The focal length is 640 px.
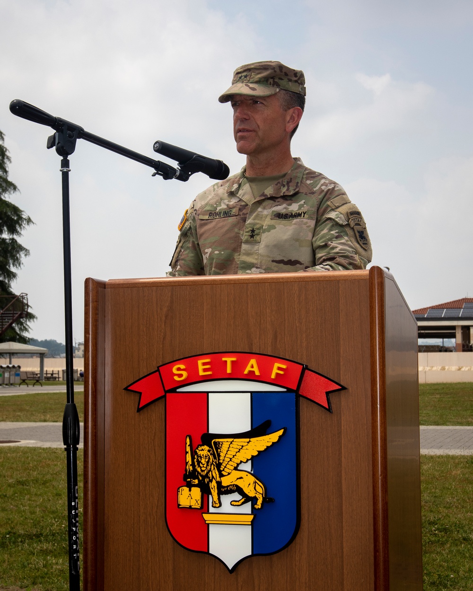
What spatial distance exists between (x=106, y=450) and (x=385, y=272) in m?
0.80

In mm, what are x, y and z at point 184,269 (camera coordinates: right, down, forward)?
(-199, -97, 2436)

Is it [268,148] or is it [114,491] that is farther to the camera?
[268,148]

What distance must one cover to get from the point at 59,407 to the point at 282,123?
14.9 metres

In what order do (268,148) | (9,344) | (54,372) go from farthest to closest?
(54,372), (9,344), (268,148)

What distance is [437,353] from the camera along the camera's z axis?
106 ft

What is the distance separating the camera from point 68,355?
177cm

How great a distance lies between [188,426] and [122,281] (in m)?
0.40

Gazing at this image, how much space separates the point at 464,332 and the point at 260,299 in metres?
43.9

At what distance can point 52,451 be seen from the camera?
27.8 feet

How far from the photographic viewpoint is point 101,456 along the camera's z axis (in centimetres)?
156

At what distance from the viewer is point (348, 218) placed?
2.03m

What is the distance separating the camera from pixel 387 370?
1.45 metres

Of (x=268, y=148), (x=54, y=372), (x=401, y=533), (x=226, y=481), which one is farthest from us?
(x=54, y=372)

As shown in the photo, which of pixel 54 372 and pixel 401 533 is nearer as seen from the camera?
pixel 401 533

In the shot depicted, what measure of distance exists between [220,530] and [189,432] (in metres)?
0.23

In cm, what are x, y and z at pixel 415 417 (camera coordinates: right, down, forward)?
(66, 45, 234)

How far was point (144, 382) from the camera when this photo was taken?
1.53 meters

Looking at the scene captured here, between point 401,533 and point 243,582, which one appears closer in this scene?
point 243,582

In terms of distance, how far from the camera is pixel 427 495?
5820 millimetres

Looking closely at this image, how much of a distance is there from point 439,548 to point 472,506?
125 centimetres

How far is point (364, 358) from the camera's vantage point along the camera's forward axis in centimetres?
142

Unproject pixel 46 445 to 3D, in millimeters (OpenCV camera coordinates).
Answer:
(-2739, 2151, 9188)
